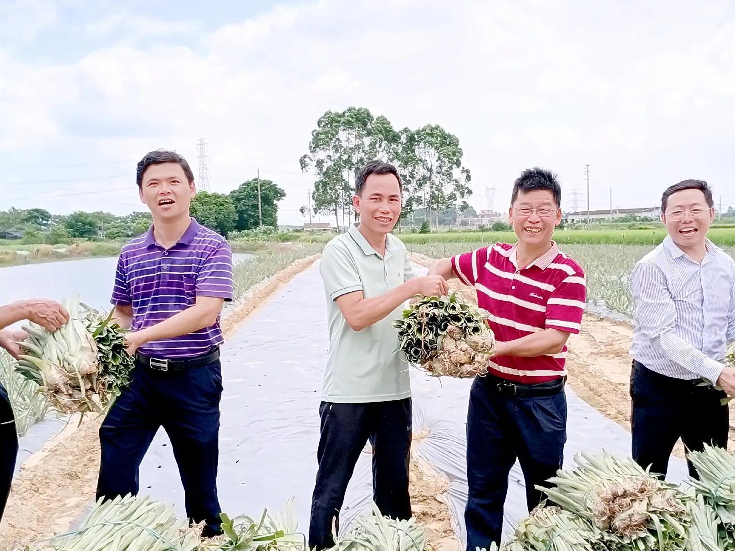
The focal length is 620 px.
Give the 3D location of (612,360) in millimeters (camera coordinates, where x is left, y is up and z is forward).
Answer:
(-3028, -1047, 7474)

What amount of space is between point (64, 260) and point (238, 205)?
3439 cm

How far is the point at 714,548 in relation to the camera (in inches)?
77.1

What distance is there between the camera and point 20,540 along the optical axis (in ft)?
11.4

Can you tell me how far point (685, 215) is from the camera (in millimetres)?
2669

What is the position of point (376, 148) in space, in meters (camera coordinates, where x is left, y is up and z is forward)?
(-0.86, 11.13, 55.20)

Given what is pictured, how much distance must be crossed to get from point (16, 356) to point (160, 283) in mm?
629

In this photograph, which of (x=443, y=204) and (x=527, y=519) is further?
(x=443, y=204)

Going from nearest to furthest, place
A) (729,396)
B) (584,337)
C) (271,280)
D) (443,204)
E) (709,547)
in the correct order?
(709,547), (729,396), (584,337), (271,280), (443,204)

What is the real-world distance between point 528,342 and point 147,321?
1.68 meters

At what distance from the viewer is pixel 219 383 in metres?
2.91

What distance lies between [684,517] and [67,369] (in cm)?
221

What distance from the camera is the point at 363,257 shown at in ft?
9.14

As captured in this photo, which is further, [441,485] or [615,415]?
[615,415]

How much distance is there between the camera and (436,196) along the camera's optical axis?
193ft

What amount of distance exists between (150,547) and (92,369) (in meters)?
0.70

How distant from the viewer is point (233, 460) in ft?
14.5

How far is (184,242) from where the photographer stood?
2871 millimetres

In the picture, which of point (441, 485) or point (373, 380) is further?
point (441, 485)

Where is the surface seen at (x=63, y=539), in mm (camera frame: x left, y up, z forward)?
(928, -812, 1927)

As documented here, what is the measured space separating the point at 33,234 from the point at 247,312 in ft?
130

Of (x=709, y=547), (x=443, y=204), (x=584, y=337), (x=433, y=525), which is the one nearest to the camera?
(x=709, y=547)

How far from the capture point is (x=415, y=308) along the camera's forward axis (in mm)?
2484
